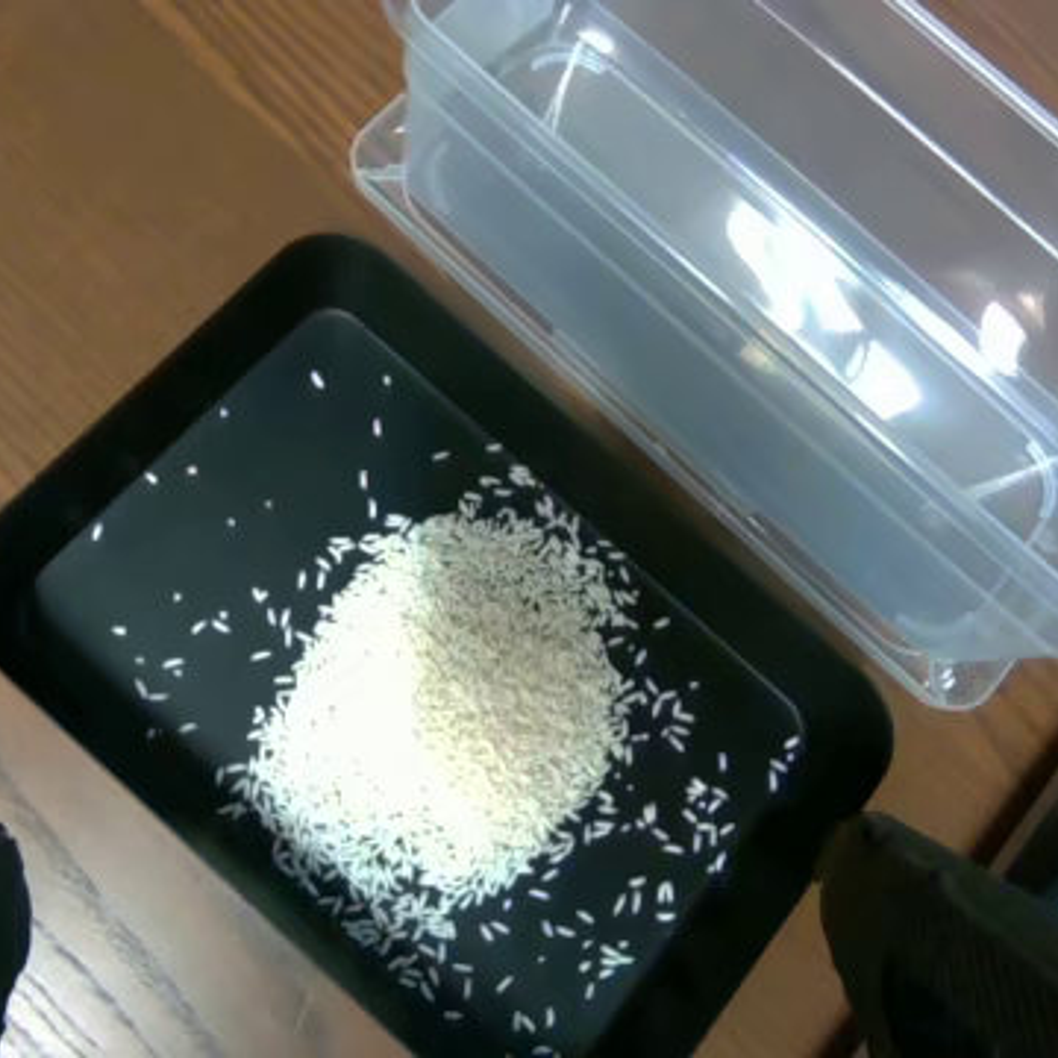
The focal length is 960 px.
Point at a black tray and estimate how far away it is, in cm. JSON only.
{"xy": [336, 318], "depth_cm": 36.8}
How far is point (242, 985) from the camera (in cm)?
31.3
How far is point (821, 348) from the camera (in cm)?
39.1
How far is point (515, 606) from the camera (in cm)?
35.1
